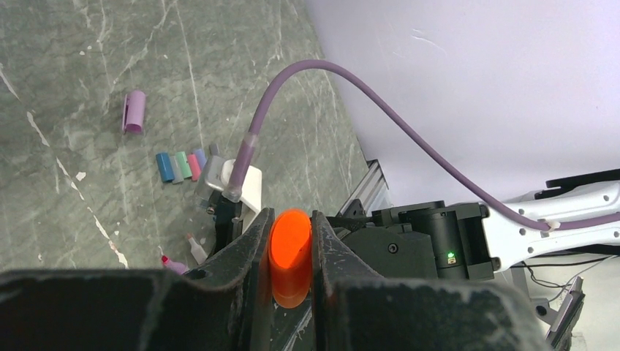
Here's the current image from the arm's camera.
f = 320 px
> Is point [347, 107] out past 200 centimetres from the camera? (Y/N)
N
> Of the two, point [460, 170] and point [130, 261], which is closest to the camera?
Point [130, 261]
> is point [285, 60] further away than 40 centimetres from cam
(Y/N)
Y
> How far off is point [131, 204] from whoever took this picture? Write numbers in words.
Thirty-one centimetres
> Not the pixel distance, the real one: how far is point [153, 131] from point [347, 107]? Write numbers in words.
Fifty-five centimetres
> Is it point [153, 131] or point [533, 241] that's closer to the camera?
Point [533, 241]
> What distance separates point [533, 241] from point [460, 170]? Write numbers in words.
Fifty-three centimetres
